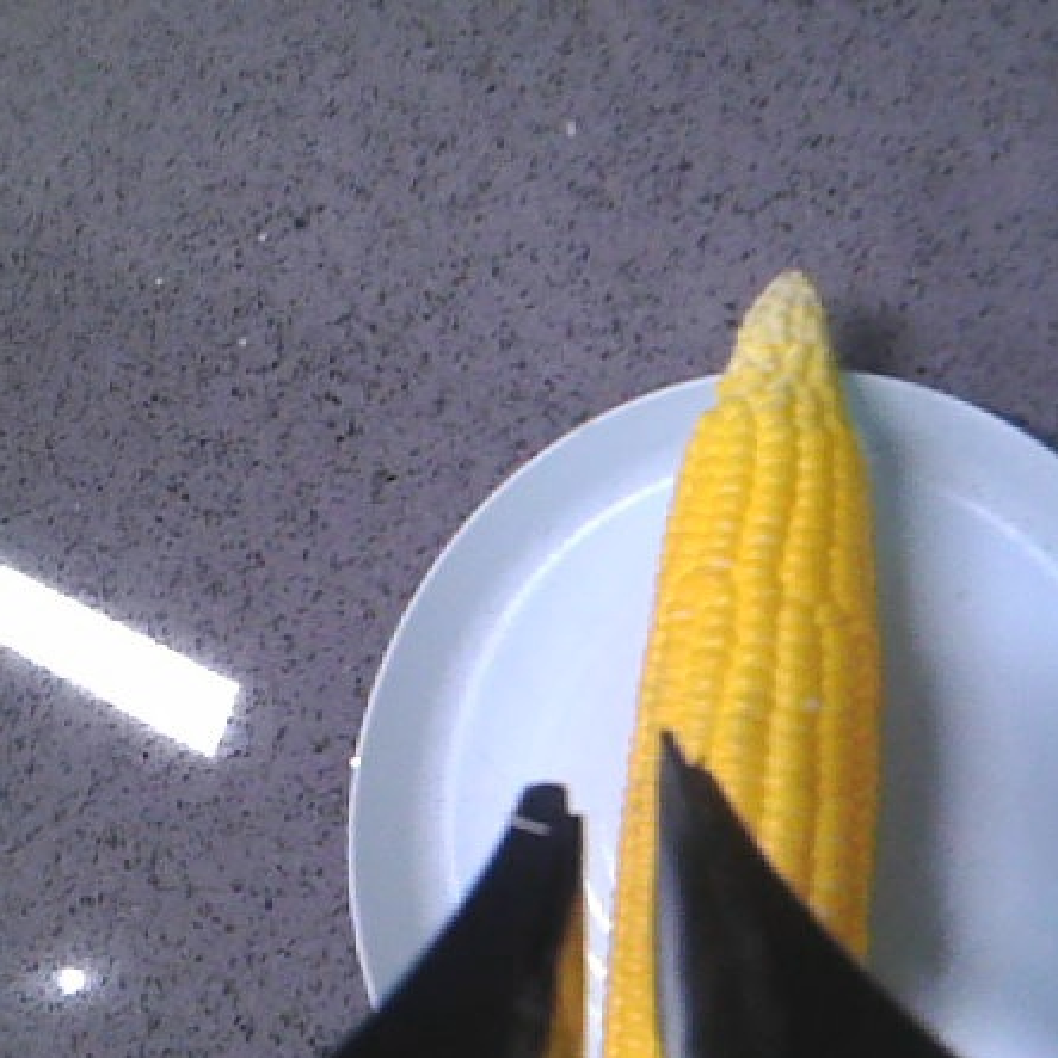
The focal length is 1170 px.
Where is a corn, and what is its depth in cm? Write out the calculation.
Position in the image: (760, 674)
Opposite edges: (641, 704), (877, 725)
Apparent span = √((877 - 641)² + (725 - 704)²) = 237 px
Actual span ≈ 4.4 cm
Depth = focal length × actual span / apparent span = 1170 × 4.4 / 237 = 21.7 cm
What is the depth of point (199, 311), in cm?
36.4
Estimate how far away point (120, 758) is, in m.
0.331
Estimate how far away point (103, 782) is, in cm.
33.1
